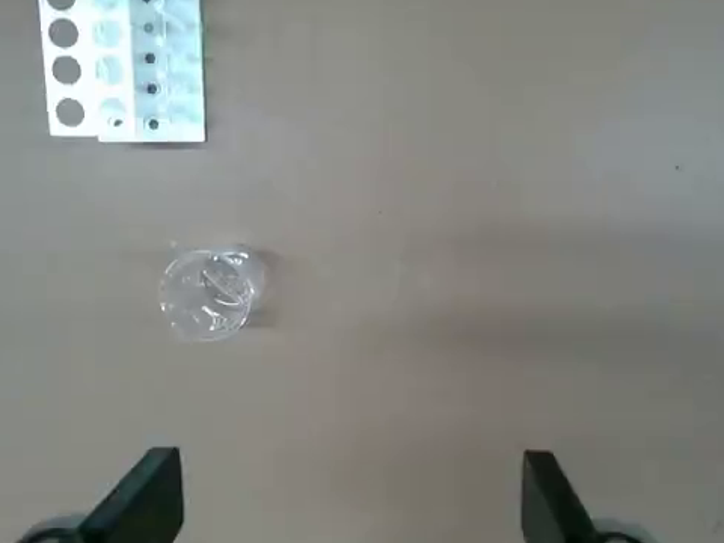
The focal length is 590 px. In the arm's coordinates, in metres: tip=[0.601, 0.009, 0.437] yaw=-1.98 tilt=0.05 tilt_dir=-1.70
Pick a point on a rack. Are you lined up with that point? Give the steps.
Rack: at (119, 21)
Going straight down, the gripper lands at: (365, 272)
Offset right in the image ≈ -0.193 m
Offset up in the image ≈ 0.213 m
Image right, in the arm's axes = (cos(yaw), sin(yaw)) = (cos(-1.98), sin(-1.98)) = (-0.398, -0.917)
Image up, in the arm's axes = (-sin(yaw), cos(yaw)) = (0.917, -0.398)
Move = offset right · image right + offset up · image up = -0.193 · (-0.398, -0.917) + 0.213 · (0.917, -0.398) = (0.272, 0.092) m
Target = tip + move = (0.601, 0.009) + (0.272, 0.092) = (0.873, 0.101) m
Length of the move = √(0.272² + 0.092²) = 0.287 m
Lined up (within 0.02 m)? 0.287 ≥ 0.02, so no
